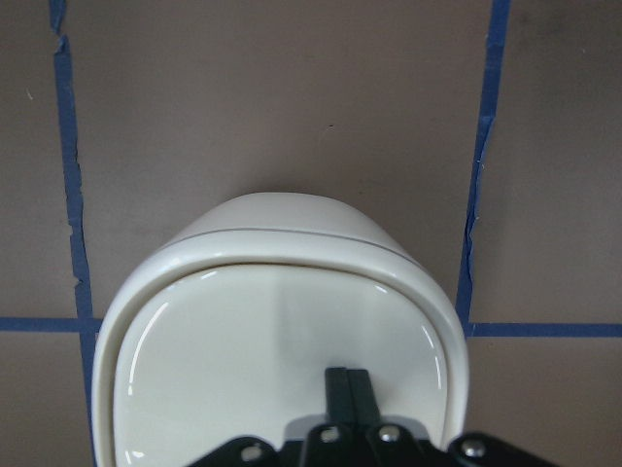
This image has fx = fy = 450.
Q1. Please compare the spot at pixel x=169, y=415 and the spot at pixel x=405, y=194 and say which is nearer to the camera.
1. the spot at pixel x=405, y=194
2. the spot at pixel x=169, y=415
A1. 2

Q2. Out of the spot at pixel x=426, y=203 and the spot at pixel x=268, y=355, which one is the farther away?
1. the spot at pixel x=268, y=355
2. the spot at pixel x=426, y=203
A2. 2

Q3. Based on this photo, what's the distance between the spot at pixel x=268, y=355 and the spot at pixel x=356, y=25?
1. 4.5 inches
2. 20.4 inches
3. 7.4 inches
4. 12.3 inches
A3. 3

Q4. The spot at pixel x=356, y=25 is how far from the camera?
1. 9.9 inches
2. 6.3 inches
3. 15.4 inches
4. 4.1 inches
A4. 1

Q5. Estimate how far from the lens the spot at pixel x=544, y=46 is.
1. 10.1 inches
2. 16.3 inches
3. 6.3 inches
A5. 1

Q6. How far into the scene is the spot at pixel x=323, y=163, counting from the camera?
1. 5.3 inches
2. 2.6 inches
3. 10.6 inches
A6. 3

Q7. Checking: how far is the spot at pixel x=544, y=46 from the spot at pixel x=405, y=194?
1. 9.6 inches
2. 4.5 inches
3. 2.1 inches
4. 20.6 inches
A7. 2

